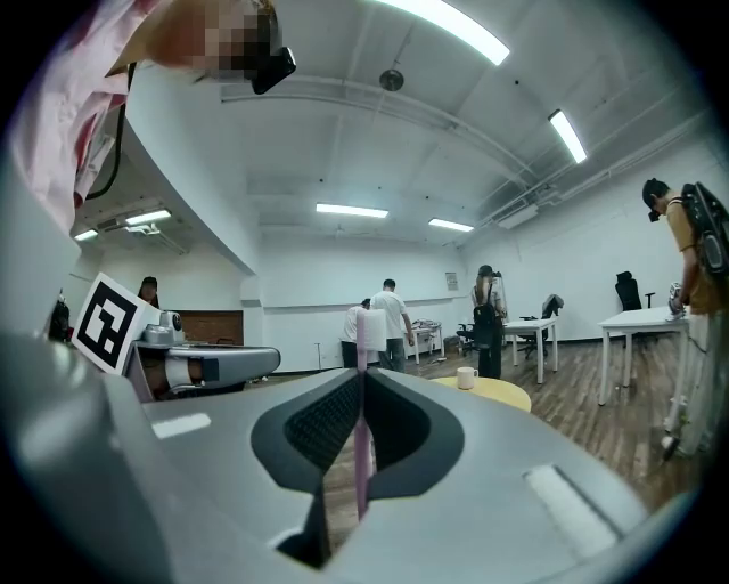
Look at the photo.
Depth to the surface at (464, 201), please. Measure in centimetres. 322.7
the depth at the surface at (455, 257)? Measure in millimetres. 4819
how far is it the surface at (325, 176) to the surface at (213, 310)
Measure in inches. 134.7
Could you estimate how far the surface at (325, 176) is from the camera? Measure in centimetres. 246.4
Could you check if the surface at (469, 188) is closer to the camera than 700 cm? Yes
